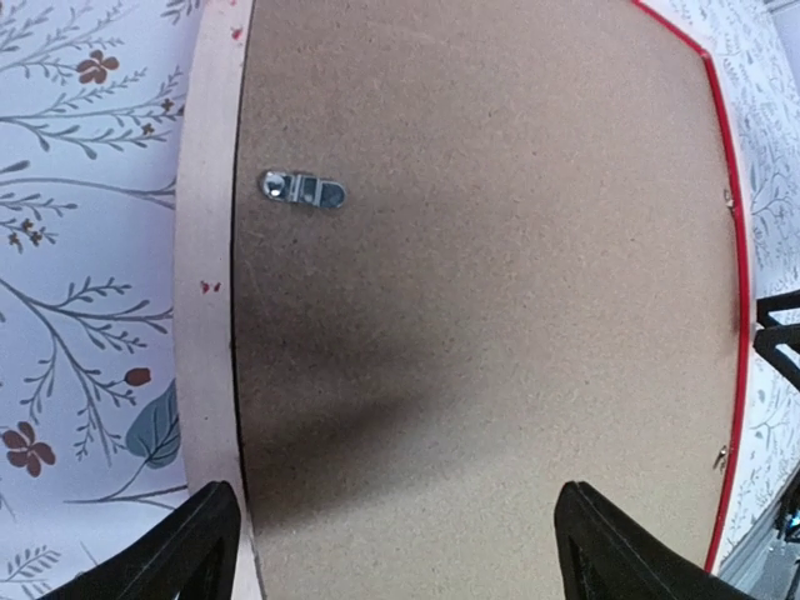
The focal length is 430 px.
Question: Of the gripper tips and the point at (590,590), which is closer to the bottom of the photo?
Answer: the point at (590,590)

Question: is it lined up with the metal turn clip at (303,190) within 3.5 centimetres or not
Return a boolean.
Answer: false

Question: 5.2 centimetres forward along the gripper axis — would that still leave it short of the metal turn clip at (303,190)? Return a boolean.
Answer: true

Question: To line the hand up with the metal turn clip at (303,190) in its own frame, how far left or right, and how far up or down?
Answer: left: 3.0 centimetres, up: 6.1 centimetres

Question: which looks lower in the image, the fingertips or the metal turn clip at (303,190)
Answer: the fingertips

